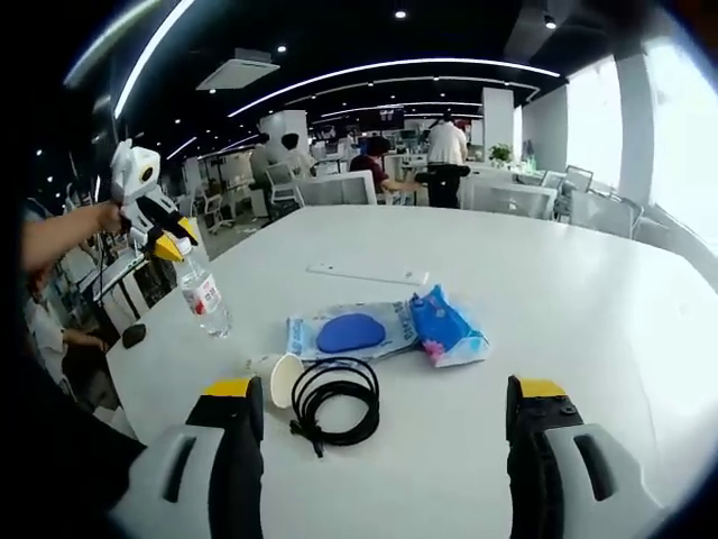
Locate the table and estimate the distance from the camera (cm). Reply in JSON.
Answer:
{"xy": [583, 293], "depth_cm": 42.7}

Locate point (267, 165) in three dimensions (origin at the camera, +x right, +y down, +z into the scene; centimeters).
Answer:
(-166.7, -163.6, 303.2)

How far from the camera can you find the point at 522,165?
299.1 cm

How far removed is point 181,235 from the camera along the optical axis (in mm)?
251

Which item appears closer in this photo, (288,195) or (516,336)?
(516,336)

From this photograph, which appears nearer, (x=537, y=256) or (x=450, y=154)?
(x=537, y=256)

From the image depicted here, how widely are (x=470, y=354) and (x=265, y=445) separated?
31.4cm

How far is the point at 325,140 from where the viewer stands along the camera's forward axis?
3.516 m

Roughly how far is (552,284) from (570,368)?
261mm

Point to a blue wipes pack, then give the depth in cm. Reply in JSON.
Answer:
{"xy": [448, 326], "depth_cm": 33.4}

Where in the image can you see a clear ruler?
(367, 274)

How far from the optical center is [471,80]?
366.1 cm

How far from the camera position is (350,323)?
1.341 ft

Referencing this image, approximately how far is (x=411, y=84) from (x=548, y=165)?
363.2cm

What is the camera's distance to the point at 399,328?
39.2cm

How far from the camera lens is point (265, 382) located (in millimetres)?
264

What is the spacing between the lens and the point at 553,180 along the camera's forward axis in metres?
1.429

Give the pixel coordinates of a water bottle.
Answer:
[204, 299]

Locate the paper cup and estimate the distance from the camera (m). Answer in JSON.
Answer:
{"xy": [277, 377], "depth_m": 0.271}

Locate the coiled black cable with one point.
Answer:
[334, 400]

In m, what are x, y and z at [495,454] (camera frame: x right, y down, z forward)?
(0.140, 0.216, 0.200)

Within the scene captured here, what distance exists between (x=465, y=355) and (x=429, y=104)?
20.782 feet

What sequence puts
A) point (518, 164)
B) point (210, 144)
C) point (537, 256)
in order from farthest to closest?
point (210, 144) > point (518, 164) > point (537, 256)
